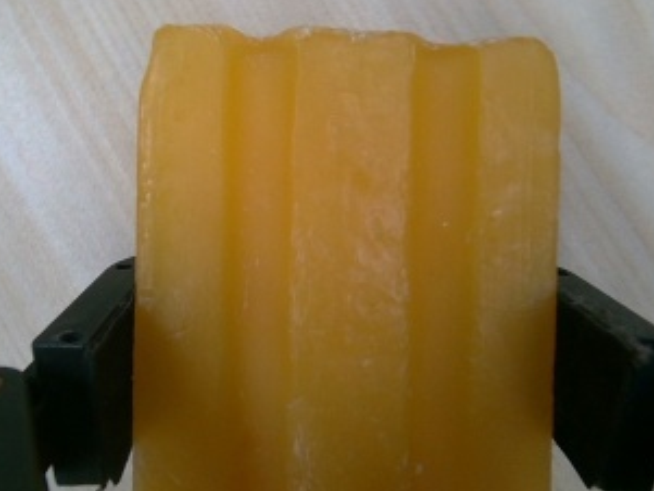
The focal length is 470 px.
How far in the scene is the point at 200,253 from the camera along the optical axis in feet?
0.232

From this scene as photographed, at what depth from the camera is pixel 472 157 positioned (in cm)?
7.5

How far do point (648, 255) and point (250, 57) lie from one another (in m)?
0.104

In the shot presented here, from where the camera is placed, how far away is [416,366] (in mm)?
75

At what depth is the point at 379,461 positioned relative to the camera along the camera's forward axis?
2.87 inches

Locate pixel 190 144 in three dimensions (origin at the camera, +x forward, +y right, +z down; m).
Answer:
(0.071, -0.021, -0.015)

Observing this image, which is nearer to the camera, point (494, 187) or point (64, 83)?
point (494, 187)

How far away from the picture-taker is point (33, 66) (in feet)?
0.324

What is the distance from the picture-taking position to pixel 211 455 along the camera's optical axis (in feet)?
0.234

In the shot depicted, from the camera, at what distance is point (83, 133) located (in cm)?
10.1

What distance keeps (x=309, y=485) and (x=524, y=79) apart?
0.071 m

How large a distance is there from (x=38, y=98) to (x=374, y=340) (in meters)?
0.090

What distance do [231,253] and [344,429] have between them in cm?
3.2

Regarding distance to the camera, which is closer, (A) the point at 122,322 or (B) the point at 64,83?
(A) the point at 122,322

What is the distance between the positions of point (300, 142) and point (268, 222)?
0.043 ft

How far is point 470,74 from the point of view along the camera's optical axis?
0.247 ft

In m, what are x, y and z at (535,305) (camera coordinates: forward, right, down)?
(0.076, 0.032, 0.009)

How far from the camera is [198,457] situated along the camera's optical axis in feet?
0.233

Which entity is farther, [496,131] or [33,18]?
[33,18]

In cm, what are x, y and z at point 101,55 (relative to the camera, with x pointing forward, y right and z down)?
(10.1, -5.0, -4.2)
